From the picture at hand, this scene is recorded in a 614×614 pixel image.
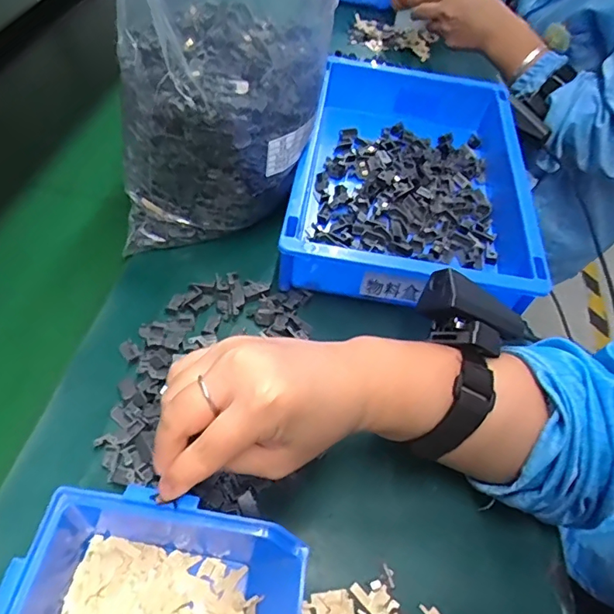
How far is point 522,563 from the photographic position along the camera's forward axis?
1.050 feet

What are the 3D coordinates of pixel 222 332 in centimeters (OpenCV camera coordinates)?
(-6.8, 2.0, 40.7)

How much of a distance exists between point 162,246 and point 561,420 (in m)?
0.342

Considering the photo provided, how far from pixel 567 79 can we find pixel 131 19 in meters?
0.511

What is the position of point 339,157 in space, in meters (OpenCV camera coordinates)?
(0.035, -0.160, 0.542)

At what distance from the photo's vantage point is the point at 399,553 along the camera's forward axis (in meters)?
0.319

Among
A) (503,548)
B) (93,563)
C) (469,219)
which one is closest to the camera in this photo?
(93,563)

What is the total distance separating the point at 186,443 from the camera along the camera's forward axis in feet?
0.839

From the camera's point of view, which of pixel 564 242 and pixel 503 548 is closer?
pixel 503 548

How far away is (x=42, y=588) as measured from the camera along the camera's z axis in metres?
0.274

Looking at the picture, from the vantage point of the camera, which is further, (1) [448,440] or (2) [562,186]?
(2) [562,186]

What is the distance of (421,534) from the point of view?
327 mm

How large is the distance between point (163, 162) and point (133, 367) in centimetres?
16.1

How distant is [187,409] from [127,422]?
0.122 meters

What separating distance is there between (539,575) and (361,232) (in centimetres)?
29.9

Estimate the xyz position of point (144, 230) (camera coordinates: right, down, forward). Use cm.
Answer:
(-14.3, -6.7, 44.4)

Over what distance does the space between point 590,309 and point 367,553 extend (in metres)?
1.482

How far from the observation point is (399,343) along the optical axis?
320 mm

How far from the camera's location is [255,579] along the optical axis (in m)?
0.294

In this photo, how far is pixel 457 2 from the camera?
1.989 ft

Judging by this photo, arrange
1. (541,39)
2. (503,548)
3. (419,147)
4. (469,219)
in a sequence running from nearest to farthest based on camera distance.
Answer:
(503,548) < (469,219) < (419,147) < (541,39)

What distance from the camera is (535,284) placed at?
0.382 metres

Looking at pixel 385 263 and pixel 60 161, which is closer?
pixel 385 263
